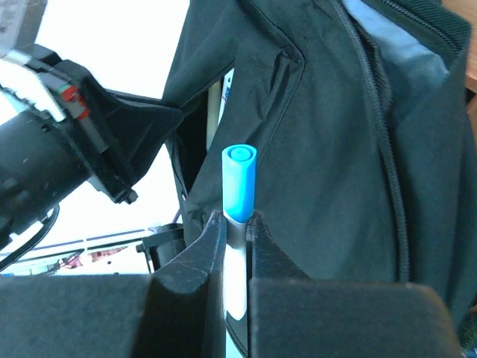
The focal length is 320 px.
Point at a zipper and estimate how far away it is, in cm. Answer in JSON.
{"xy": [365, 63], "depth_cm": 14.8}
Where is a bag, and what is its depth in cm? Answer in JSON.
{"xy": [346, 107], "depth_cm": 18.8}
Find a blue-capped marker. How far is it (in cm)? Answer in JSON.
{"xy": [240, 153], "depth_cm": 11.5}
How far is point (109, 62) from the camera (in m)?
0.535
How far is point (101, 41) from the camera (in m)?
0.509
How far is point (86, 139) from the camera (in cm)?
19.2
